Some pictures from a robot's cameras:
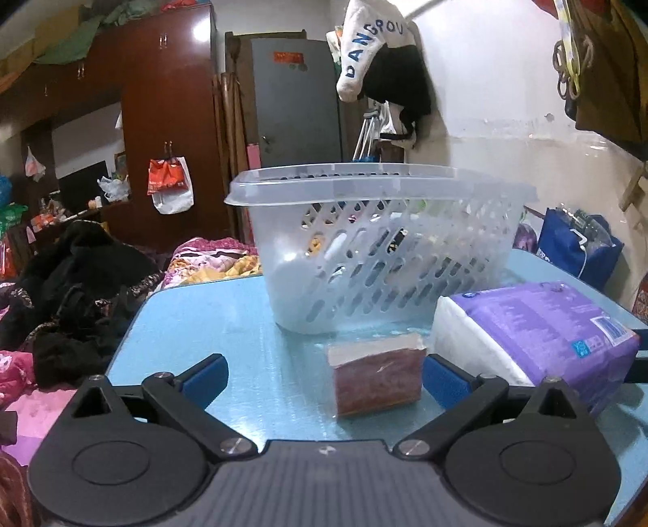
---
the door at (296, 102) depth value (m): 2.23
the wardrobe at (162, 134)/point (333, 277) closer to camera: point (333, 277)
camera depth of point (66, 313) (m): 0.62
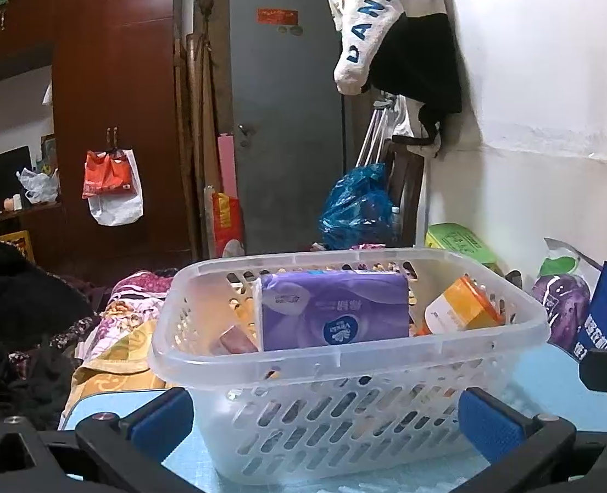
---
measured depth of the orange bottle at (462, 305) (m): 0.31
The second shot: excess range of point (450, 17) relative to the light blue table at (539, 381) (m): 0.91
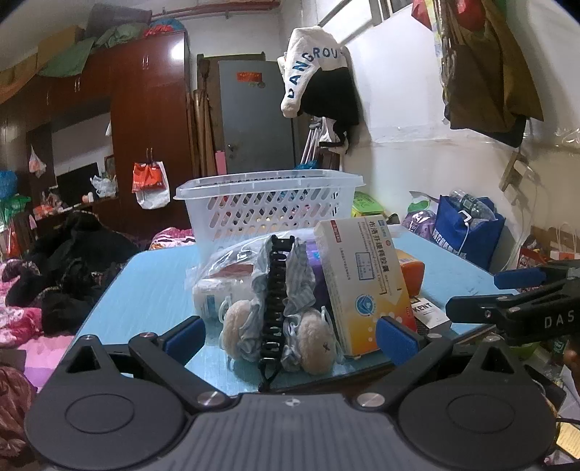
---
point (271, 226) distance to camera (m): 0.38
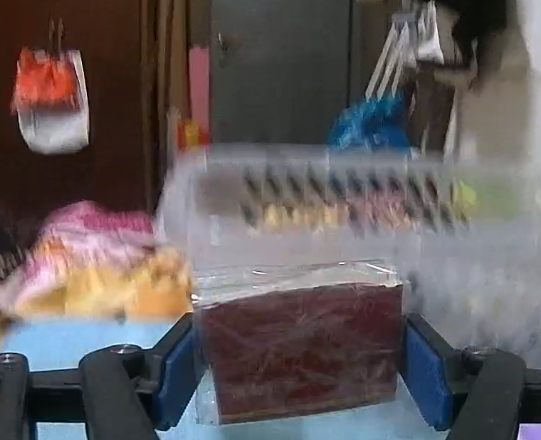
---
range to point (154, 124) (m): 2.46
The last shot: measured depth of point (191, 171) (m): 0.35
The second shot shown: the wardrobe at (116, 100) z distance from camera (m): 2.06
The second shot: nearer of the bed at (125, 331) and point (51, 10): bed at (125, 331)
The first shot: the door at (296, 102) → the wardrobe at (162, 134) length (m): 1.15
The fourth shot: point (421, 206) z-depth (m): 0.41
